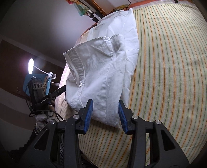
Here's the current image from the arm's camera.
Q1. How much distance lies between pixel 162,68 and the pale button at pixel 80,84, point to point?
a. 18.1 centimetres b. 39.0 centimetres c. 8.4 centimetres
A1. a

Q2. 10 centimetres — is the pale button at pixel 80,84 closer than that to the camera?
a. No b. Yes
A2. a

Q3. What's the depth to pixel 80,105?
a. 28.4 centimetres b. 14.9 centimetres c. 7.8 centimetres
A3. b

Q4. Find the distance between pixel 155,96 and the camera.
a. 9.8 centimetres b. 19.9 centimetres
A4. a

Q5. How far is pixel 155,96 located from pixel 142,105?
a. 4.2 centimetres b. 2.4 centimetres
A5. b

